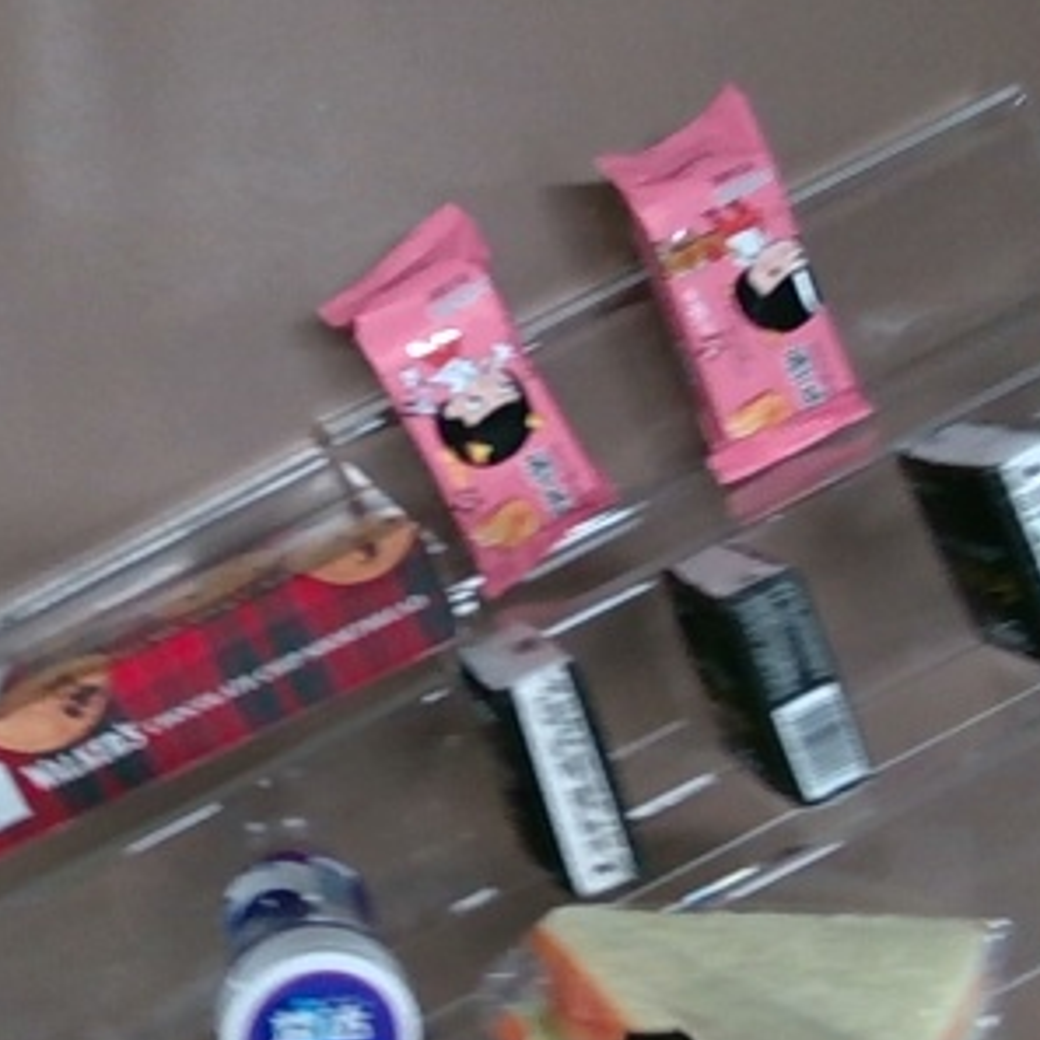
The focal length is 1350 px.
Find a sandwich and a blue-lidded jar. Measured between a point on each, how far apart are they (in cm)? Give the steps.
Sandwich: pixel (835, 1020), depth ≈ 35.2 cm
Blue-lidded jar: pixel (320, 1027), depth ≈ 37.3 cm
Offset in the image plane ≈ 13.5 cm
Depth offset = 37.3 - 35.2 = 2.1 cm
Total distance = √(offset in the image plane² + depth offset²) = √(13.5² + 2.1²) = 13.7 cm
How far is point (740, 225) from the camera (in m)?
0.451
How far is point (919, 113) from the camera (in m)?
0.517
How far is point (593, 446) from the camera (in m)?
0.522
